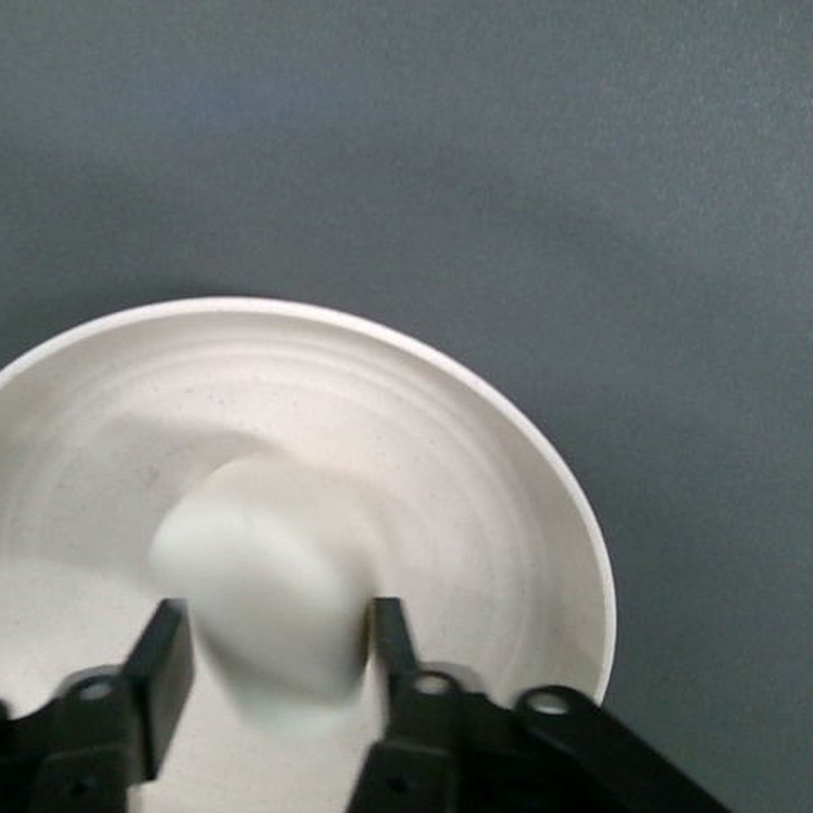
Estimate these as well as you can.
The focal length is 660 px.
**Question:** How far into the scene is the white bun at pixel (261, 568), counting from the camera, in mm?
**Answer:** It's about 166mm away.

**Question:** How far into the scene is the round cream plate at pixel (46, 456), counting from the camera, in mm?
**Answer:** It's about 181mm away.

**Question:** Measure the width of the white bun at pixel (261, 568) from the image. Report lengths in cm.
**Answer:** Approximately 5.7cm.

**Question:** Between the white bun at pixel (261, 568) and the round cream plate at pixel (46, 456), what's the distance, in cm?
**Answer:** 6.9cm

